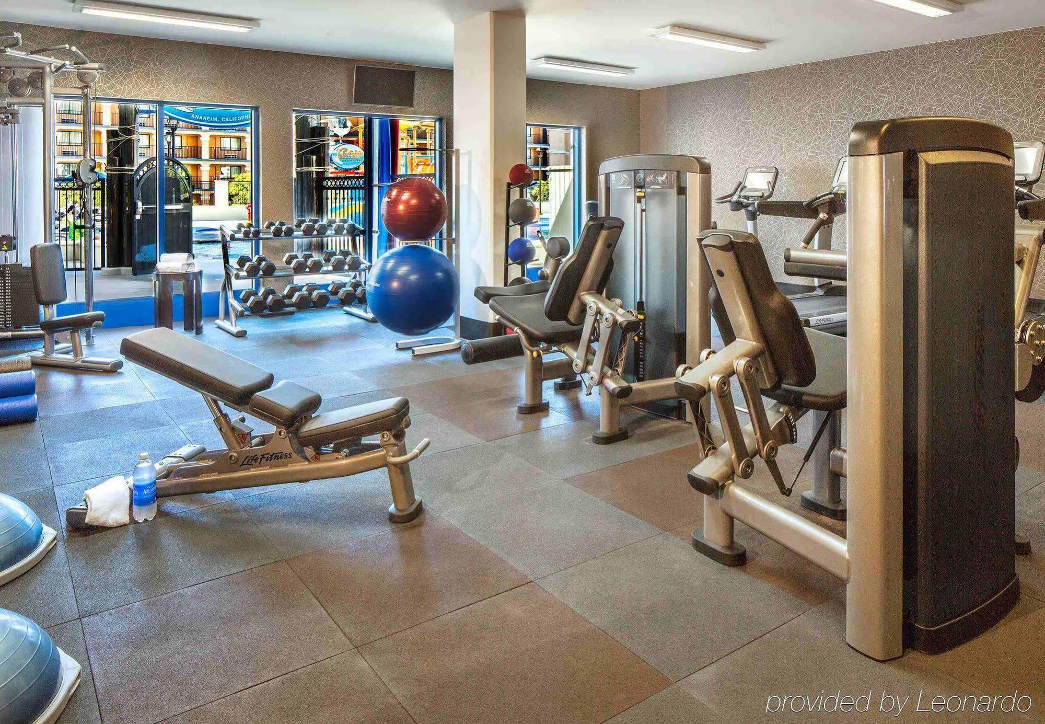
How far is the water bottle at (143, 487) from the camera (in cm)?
263.3
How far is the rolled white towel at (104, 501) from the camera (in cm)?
259.2
